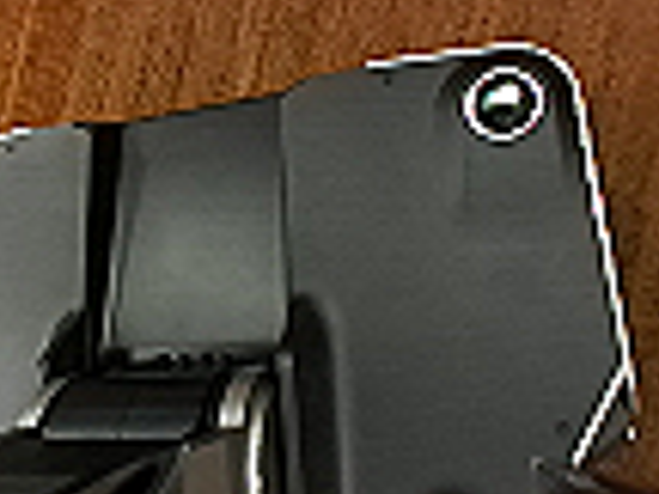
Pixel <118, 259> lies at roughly 504 mm from the camera.
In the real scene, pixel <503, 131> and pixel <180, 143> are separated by 292 mm, point to point.
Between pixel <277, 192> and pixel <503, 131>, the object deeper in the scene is pixel <277, 192>.
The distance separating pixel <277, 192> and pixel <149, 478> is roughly 269 mm.
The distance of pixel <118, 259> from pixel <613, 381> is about 410 mm.
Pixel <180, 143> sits 521 mm from the camera.
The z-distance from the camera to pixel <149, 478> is 273 mm.
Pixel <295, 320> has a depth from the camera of 412 mm.
